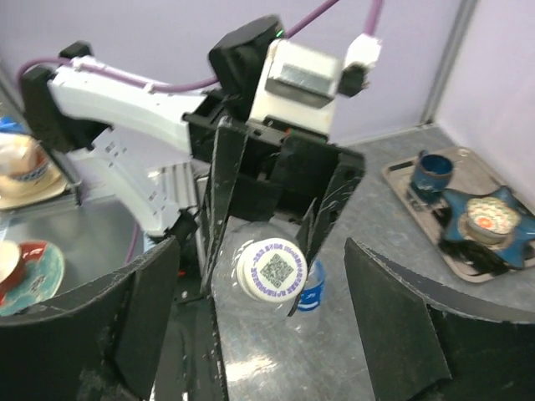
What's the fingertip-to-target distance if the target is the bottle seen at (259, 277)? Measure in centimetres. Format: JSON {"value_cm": 1.4}
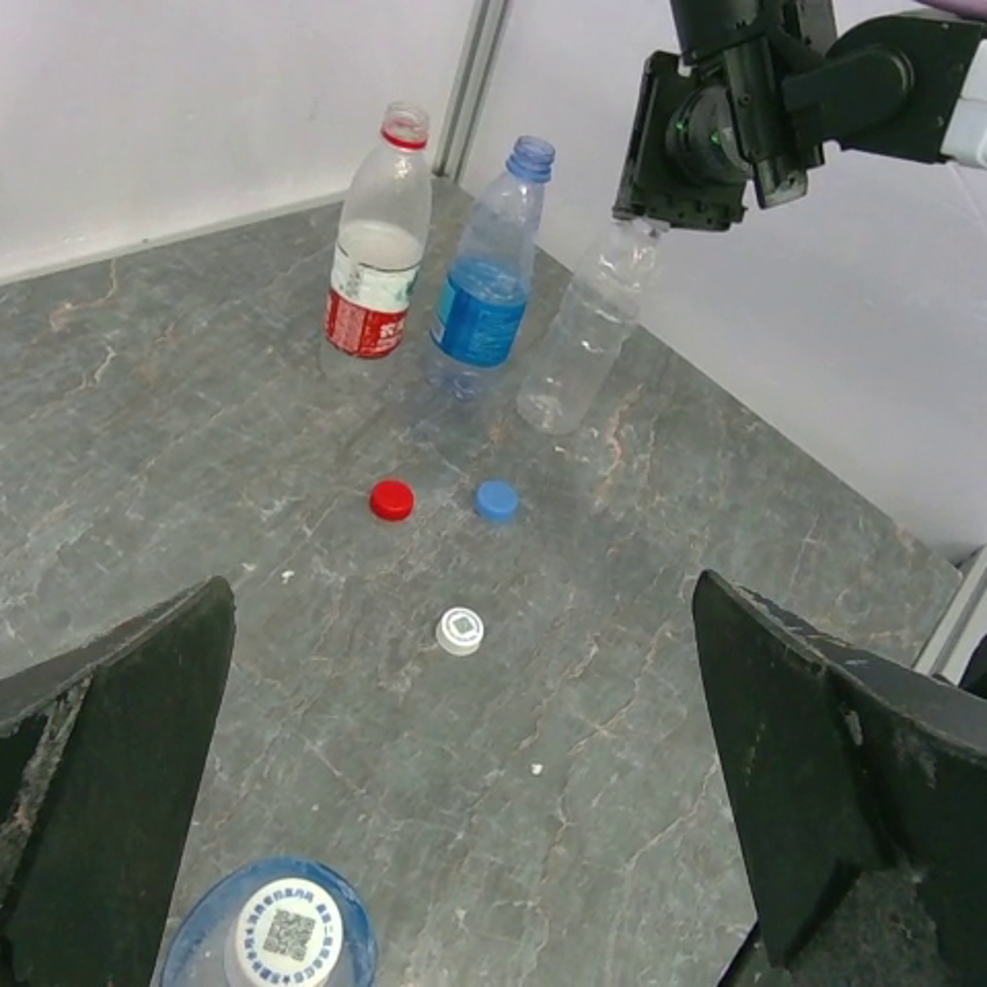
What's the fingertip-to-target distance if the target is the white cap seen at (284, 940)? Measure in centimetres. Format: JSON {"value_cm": 13.0}
